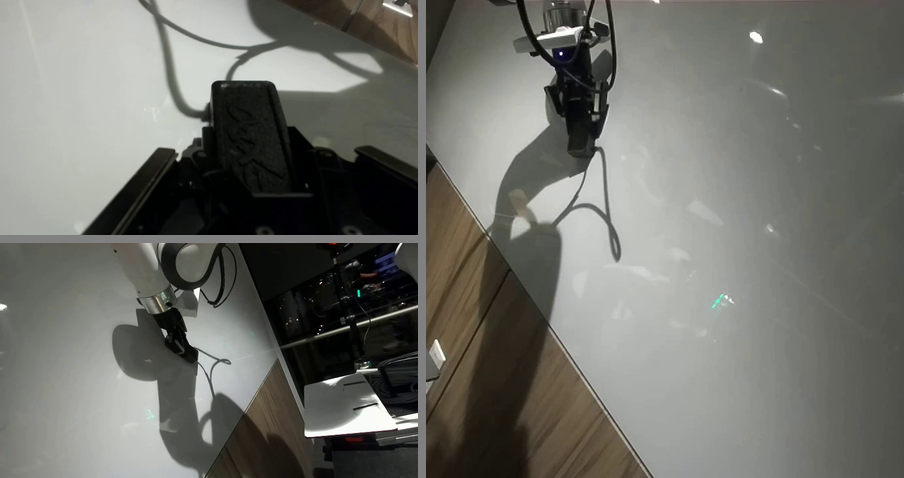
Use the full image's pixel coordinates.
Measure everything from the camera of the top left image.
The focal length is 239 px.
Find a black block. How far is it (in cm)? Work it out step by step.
Pixel: (248, 118)
Edge pixels: (216, 148), (287, 129)
Size in the image = √((287 - 216)² + (148 - 129)²) = 73 px
True size ≈ 4.6 cm
Depth = focal length × true size / size in the image = 239 × 4.6 / 73 = 15.1 cm
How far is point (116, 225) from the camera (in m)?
0.078
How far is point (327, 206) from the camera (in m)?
0.082
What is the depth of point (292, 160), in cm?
13.5
